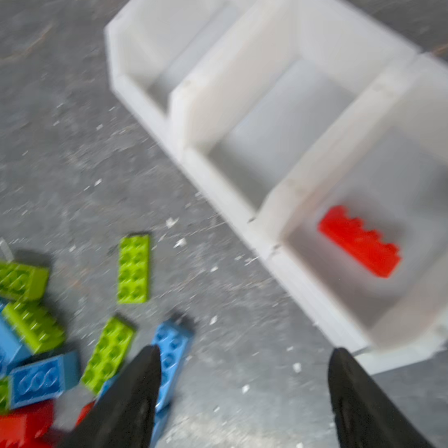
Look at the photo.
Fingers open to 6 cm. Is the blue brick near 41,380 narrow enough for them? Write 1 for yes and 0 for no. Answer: 1
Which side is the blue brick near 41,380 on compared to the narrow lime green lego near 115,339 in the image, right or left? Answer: left
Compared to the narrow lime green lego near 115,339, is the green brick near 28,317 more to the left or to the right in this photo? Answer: left
